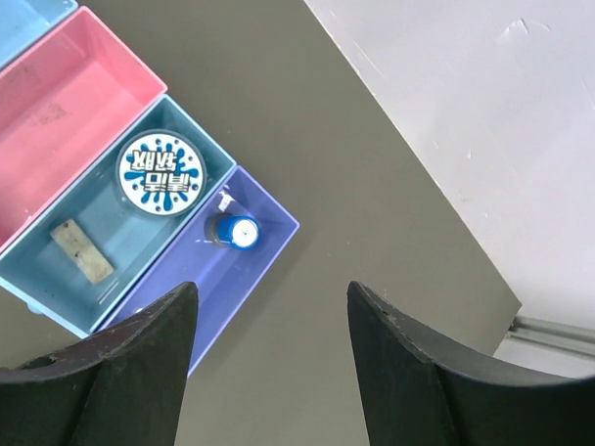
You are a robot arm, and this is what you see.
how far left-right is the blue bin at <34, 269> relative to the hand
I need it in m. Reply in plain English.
The lateral offset of the blue bin at <34, 269> from the gripper fingertips is 0.191 meters to the left.
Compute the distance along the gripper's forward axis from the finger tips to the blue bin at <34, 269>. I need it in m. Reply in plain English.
For the fingertips to be even with the blue bin at <34, 269>, the arm must advance 0.094 meters.
